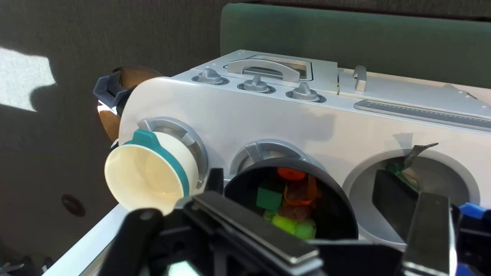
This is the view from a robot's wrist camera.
Operator: In the real world, how wide is the green block located at [268, 199]?
Robot: 34 mm
Operator: depth from camera for the green block located at [268, 199]
Robot: 382 mm
